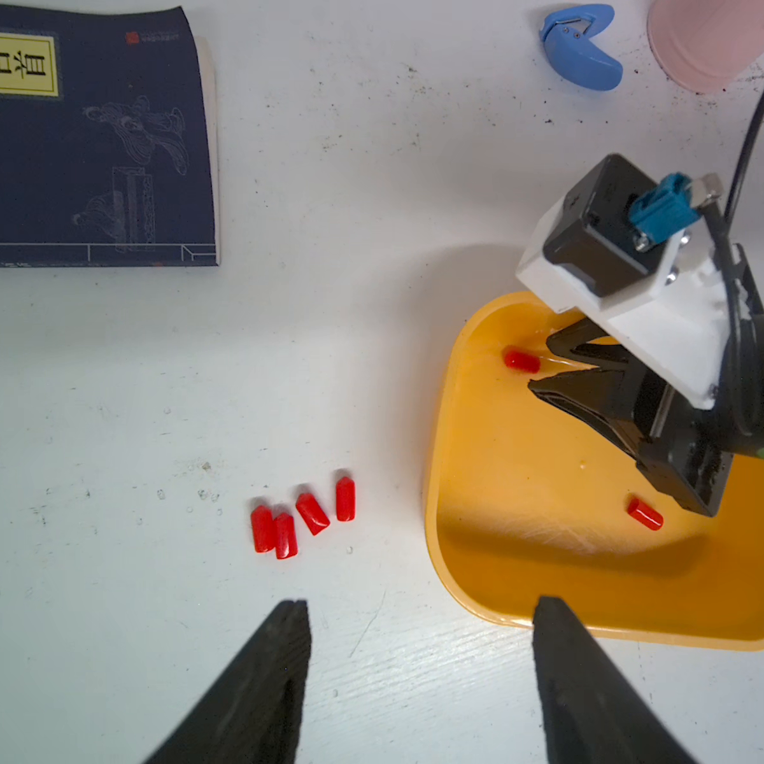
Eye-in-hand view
| tool tip to the dark booklet along axis | 0.204 m. |
| end effector lateral offset to the dark booklet | 0.224 m to the left. |
